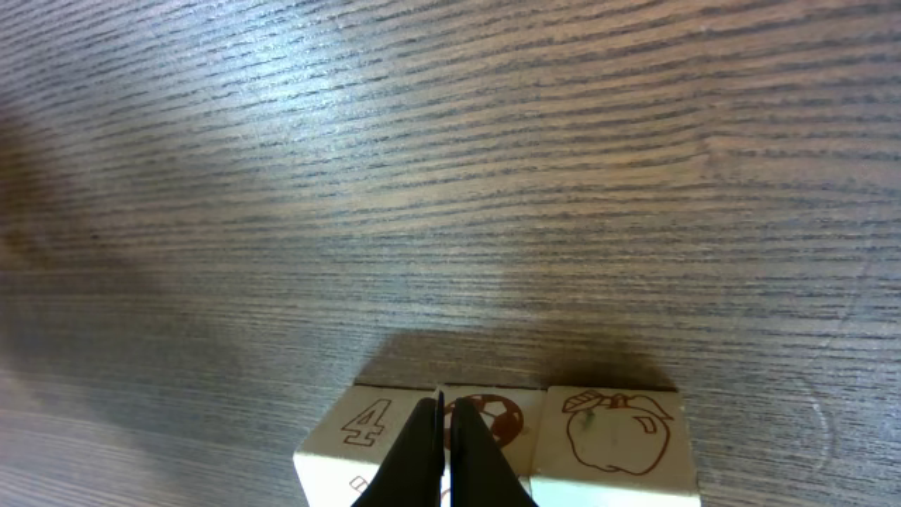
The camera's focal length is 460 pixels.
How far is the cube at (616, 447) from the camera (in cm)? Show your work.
Actual size ≈ 2.9 cm
Endpoints: (537, 447), (689, 447)
Size in the image = 689 − 537 = 152 px
Depth = focal length × actual size / size in the image = 460 × 2.9 / 152 = 8.8 cm
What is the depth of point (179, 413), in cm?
17.4
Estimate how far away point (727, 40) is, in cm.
7.8
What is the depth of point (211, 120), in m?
0.12
